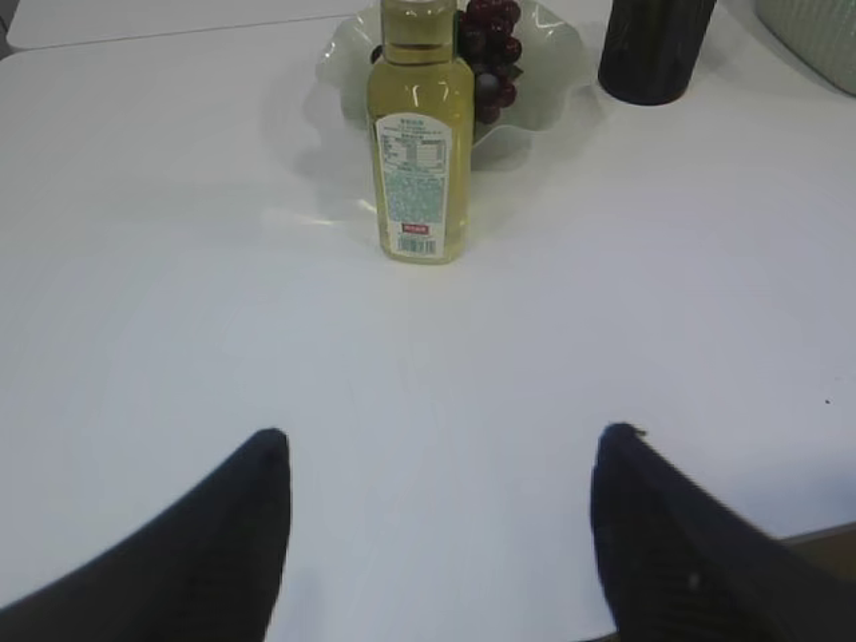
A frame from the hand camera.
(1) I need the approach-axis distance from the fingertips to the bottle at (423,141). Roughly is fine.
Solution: approx. 28 cm
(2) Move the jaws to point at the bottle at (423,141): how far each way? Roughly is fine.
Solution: 1 cm left and 2 cm up
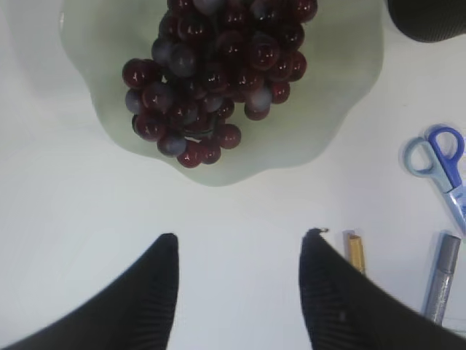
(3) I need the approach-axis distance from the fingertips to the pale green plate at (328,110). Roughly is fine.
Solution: approx. 16 cm
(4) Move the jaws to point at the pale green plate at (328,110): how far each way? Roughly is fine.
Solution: 7 cm right and 1 cm up
